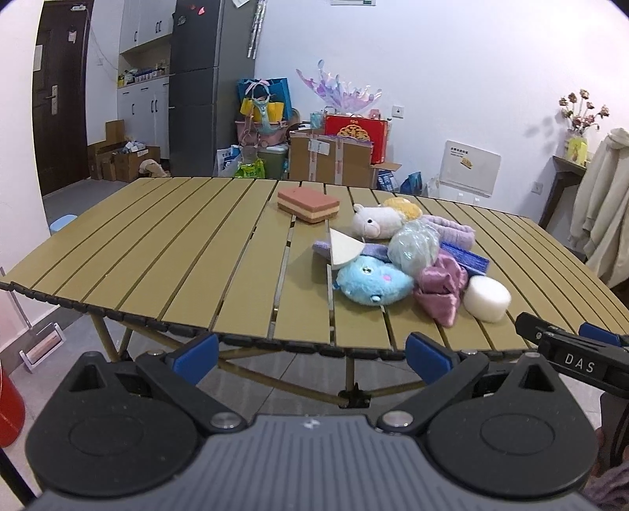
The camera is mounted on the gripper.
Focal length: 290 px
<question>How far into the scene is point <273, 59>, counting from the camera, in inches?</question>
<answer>78.9 in</answer>
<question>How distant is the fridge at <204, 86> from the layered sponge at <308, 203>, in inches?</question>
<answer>75.6 in</answer>
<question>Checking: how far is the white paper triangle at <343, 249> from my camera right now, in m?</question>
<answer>0.317 m</answer>
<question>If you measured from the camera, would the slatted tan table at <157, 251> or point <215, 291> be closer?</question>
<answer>point <215, 291></answer>
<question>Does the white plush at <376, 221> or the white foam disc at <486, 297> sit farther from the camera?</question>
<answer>the white plush</answer>
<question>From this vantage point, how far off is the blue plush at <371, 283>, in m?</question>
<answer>0.301 m</answer>
